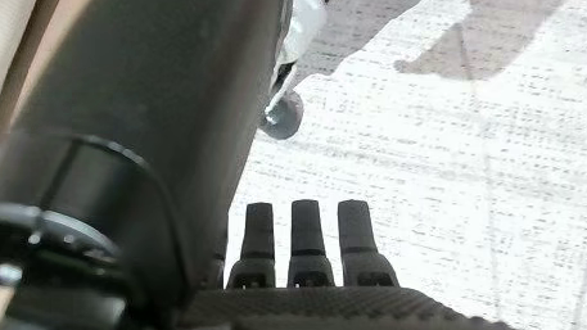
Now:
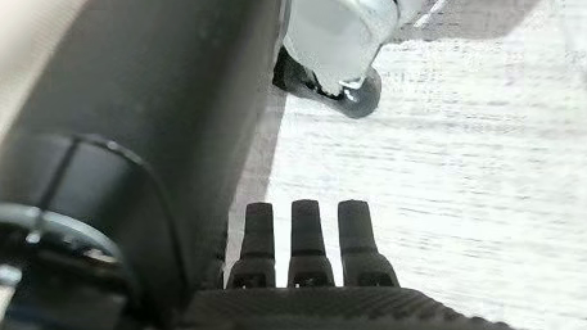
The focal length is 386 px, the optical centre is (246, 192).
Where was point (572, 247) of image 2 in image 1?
[458, 283]
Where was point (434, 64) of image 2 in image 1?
[353, 97]
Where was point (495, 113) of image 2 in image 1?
[402, 150]
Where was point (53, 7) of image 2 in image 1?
out of view
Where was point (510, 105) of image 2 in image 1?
[416, 145]
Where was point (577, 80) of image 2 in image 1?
[478, 128]
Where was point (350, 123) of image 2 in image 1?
[271, 143]
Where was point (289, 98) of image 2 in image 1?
hidden
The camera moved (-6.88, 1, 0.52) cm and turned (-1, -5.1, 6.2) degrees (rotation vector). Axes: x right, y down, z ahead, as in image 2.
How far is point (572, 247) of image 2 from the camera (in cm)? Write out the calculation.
In image 1: (458, 283)
Lens distortion: small
Corrected for the turn = (458, 283) rotated by (1, 5.1, -6.2) degrees = (513, 254)
Disparity in x = 513 - 572 = -59 px
Pixels from centre = 513 - 246 = 267 px
Depth = (focal length × move right - pixels from centre × move ahead) / disparity = (386 × (-6.88) - 267 × 0.52) / (-59) = (-2655.68 - 138.84) / (-59) = -2794.52 / (-59) = 47.4 cm
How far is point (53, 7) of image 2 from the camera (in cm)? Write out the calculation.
In image 1: out of view, so can't triangulate
Depth by eye ≈ 31.5 cm
